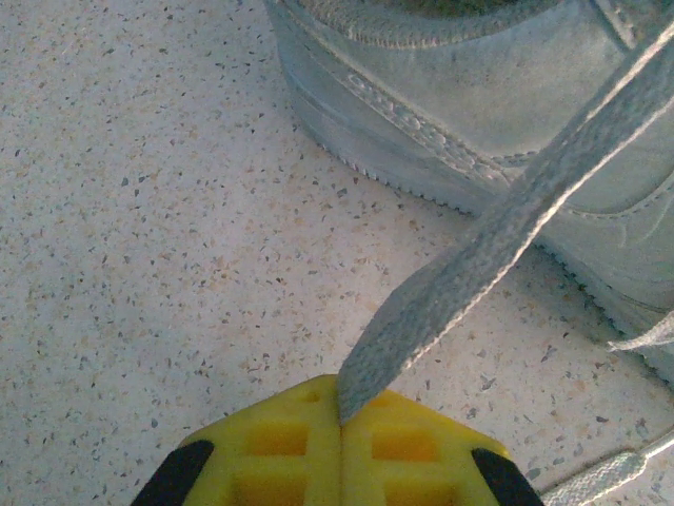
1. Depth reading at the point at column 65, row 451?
6.7 in
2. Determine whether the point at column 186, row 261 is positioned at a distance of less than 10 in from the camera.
Yes
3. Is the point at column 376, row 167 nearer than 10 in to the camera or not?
Yes
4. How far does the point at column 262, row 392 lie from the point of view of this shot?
6.3 in
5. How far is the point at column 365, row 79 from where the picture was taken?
4.2 in
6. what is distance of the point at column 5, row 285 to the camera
7.6 in
